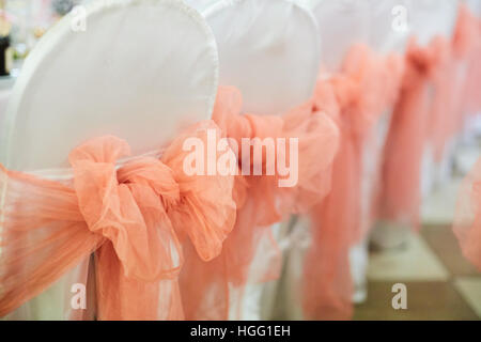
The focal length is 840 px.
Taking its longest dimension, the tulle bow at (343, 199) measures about 68 centimeters.
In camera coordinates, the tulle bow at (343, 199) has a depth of 206 centimeters.
